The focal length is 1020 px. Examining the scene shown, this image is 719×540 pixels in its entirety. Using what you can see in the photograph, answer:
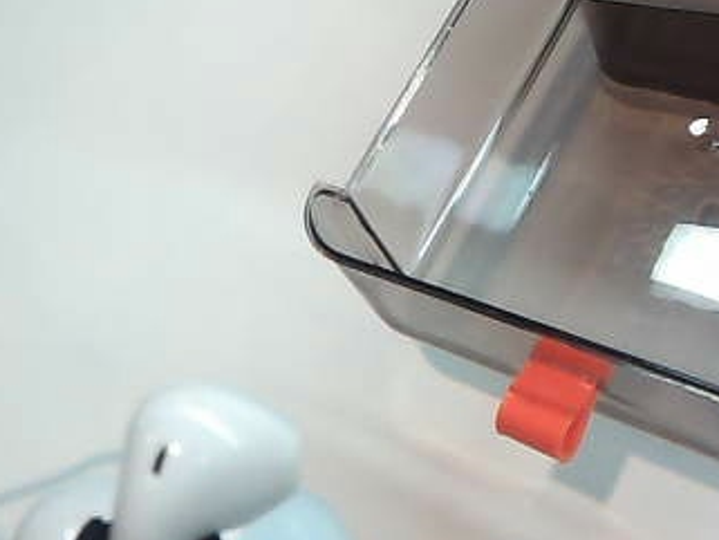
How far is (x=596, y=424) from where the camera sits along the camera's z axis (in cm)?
29.2

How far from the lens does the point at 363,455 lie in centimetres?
31.1

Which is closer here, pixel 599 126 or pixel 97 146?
pixel 599 126

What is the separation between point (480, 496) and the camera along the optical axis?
0.960ft

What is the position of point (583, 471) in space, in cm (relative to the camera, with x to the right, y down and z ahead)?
(5.9, 5.3, 28.7)

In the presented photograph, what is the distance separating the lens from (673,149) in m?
0.329

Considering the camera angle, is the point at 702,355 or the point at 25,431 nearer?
the point at 702,355

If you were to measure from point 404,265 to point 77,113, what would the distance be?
0.240m

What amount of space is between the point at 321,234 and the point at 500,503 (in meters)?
0.099

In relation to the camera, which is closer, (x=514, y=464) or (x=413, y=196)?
(x=413, y=196)

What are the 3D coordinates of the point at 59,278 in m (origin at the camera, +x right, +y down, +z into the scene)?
(-0.119, 0.004, 0.397)

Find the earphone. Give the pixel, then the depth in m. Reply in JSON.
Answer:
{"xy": [195, 494], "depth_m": 0.092}

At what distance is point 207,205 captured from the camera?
1.277 feet

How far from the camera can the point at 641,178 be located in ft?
1.074

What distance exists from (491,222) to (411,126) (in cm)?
9.0

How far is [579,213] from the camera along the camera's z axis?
0.328 meters

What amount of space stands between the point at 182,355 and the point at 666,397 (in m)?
0.193

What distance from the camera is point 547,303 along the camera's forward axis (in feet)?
1.037
